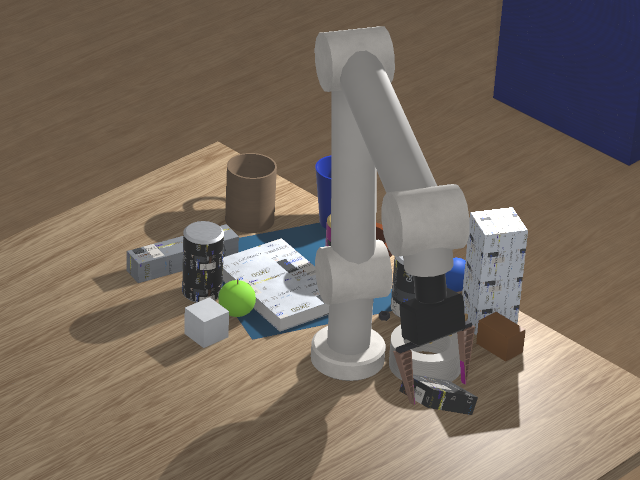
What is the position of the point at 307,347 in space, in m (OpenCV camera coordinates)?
(-0.020, 0.172, 3.904)

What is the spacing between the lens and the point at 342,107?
11.970ft

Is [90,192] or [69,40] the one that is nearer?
[90,192]

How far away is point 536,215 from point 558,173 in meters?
0.21

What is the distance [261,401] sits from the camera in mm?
3777

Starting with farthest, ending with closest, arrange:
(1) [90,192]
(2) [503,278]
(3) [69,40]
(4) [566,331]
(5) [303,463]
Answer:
(3) [69,40]
(1) [90,192]
(4) [566,331]
(2) [503,278]
(5) [303,463]

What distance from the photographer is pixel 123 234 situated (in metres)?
4.16

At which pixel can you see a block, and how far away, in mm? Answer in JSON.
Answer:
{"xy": [500, 336], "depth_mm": 3886}

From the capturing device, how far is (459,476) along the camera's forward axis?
364.5cm

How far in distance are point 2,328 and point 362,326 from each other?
58.1cm

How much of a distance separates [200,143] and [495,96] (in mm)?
796

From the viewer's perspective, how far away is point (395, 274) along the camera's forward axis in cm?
395.4

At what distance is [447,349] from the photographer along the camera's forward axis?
151.00 inches

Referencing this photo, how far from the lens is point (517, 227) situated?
12.719ft

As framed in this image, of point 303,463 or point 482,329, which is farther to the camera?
point 482,329

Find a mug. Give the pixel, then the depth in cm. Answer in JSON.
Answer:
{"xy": [250, 192], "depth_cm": 413.5}

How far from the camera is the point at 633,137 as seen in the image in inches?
235.62

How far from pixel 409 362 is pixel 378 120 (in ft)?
1.15

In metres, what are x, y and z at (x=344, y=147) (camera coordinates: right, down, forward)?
(0.037, -0.139, 3.673)
